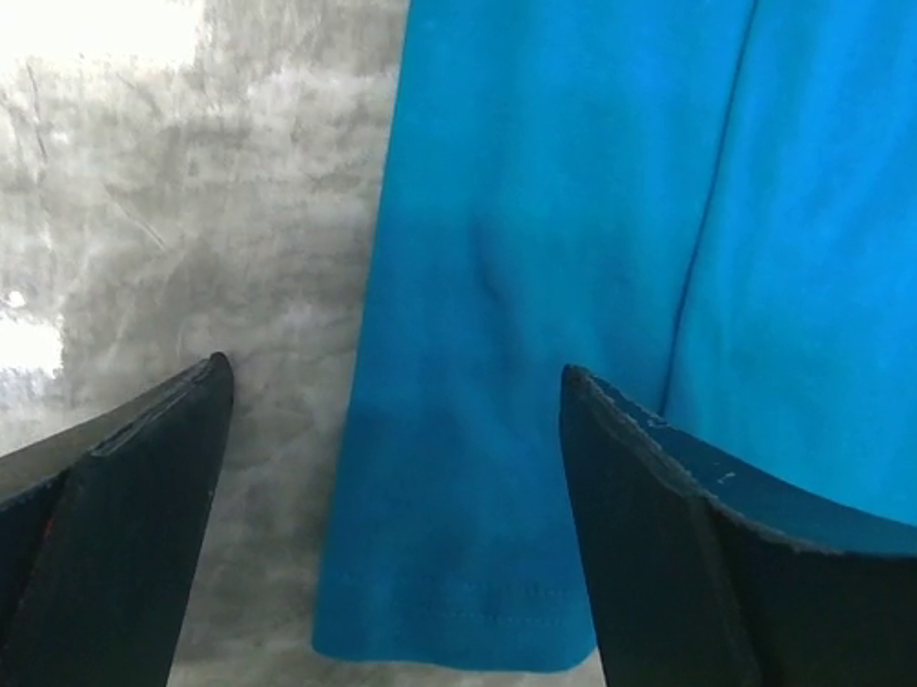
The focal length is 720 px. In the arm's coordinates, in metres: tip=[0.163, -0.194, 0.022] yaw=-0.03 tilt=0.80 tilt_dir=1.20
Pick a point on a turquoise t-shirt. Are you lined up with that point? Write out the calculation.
Turquoise t-shirt: pixel (697, 161)
Spot straight below the gripper: (377, 364)
Error right in the picture ≈ 0.079 m
Error up in the picture ≈ 0.046 m
Picture right, in the arm's axes = (cos(yaw), sin(yaw)) = (cos(-0.03), sin(-0.03)) = (1.000, -0.030)
Picture up, in the arm's axes = (-sin(yaw), cos(yaw)) = (0.030, 1.000)
Move = error right × picture right + error up × picture up = 0.079 × (1.000, -0.030) + 0.046 × (0.030, 1.000) = (0.080, 0.044) m
Goal = tip + move = (0.163, -0.194) + (0.080, 0.044) = (0.243, -0.150) m
Distance to move = √(0.080² + 0.044²) = 0.091 m
Lined up (within 0.02 m)? 0.091 ≥ 0.02, so no
